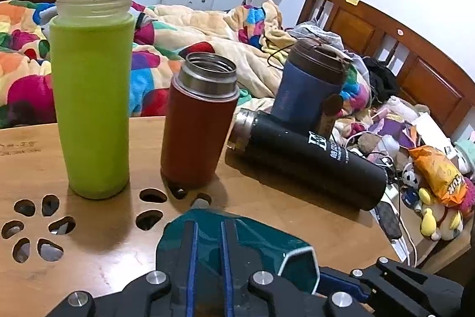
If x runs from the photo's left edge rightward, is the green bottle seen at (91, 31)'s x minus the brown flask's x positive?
no

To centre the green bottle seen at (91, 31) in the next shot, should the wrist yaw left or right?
left

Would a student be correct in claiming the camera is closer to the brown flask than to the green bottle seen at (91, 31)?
no

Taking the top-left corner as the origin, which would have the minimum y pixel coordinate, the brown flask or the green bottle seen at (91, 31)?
the green bottle

